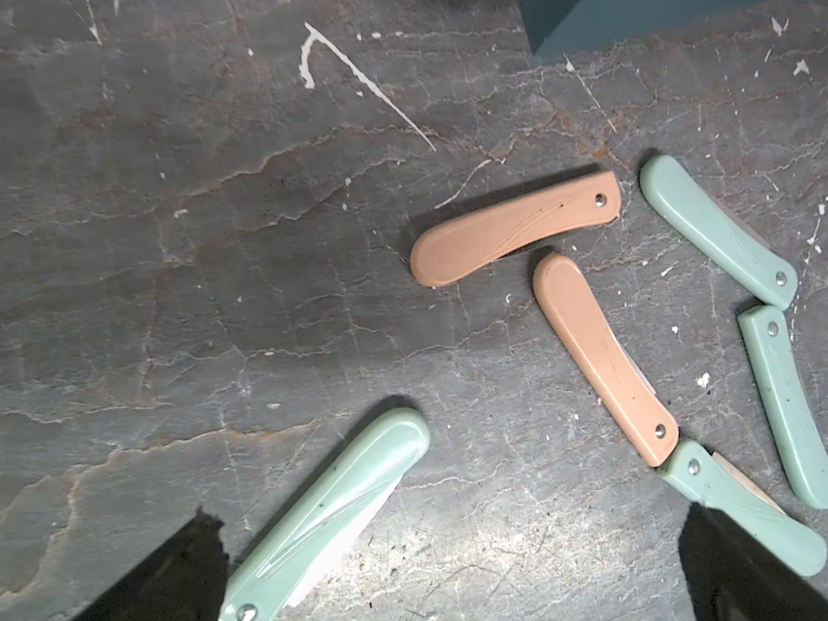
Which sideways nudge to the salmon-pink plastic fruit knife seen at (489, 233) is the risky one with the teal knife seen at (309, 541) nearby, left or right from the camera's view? left
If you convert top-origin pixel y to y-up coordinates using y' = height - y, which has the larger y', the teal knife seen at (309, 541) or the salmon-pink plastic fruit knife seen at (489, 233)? the salmon-pink plastic fruit knife
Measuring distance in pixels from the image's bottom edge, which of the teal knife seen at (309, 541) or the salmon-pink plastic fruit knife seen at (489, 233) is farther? the salmon-pink plastic fruit knife
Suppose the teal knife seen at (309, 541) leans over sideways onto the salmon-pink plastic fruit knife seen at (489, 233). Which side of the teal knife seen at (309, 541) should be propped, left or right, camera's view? right
